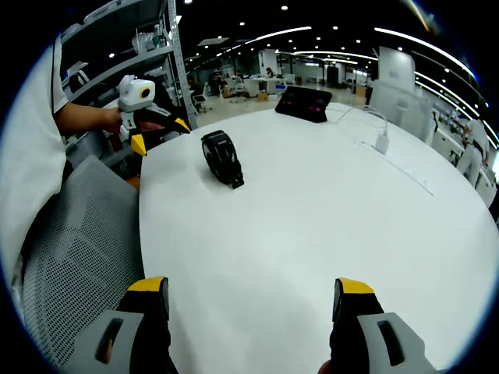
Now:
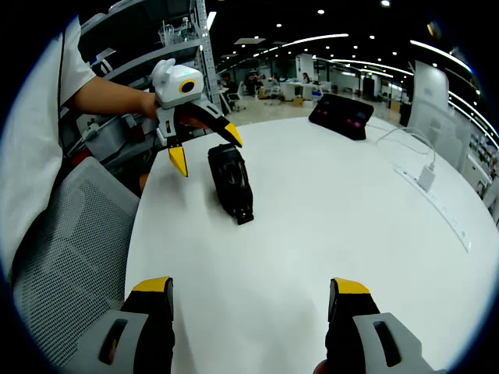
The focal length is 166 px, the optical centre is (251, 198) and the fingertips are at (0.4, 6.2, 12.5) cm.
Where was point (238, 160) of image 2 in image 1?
[228, 140]
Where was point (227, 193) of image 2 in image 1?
[222, 165]
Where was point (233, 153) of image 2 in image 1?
[224, 135]
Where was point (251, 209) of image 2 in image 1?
[241, 176]
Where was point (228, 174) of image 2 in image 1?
[222, 151]
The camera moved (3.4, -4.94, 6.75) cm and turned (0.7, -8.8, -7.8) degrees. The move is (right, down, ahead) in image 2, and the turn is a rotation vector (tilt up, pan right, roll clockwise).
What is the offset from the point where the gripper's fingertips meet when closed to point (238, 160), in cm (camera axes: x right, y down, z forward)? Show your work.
Same point in image 1: (228, 140)
Lens distortion: small
Corrected for the turn = (228, 140) rotated by (-0.7, 8.8, 7.8) degrees = (261, 142)
Shift in x = 261 − 238 = 23 px
Pixels from centre = 261 − 251 = 10 px
Depth = (focal length × move right − pixels from centre × move ahead) ÷ shift = (166 × 3.4 − 10 × 6.75) ÷ 23 = (564.4 − 67.5) ÷ 23 = 496.9 ÷ 23 = 21.6 cm
Right of the camera ≈ -1.8 cm
Down from the camera ≈ -5.1 cm
Offset = (right, down, depth) − fingertips = (-1.8, -5.1, 21.6) − (0.4, 6.2, 12.5) = (-2.2, -11.3, 9.1) cm
Would the fingertips close on that exact spot? no
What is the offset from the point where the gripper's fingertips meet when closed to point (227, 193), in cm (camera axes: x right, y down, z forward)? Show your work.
Same point in image 1: (222, 165)
Lens distortion: small
Corrected for the turn = (222, 165) rotated by (-0.7, 8.8, 7.8) degrees = (252, 166)
Shift in y = 166 − 193 = -27 px
Pixels from centre = 166 − 198 = -32 px
Depth = (focal length × move down − pixels from centre × move ahead) ÷ shift = (166 × (-4.94) − (-32) × 6.75) ÷ (-27) = (-820.04 − (-216)) ÷ (-27) = -604.04 ÷ (-27) = 22.4 cm
Right of the camera = (x − centre x) × depth ÷ focal length = (227 − 251) × 22.4 ÷ 166 = -3.2 cm
Down from the camera = (y − centre y) × depth ÷ focal length = (193 − 198) × 22.4 ÷ 166 = -0.7 cm
Offset = (right, down, depth) − fingertips = (-3.2, -0.7, 22.4) − (0.4, 6.2, 12.5) = (-3.6, -6.9, 9.9) cm
Would the fingertips close on that exact spot? no
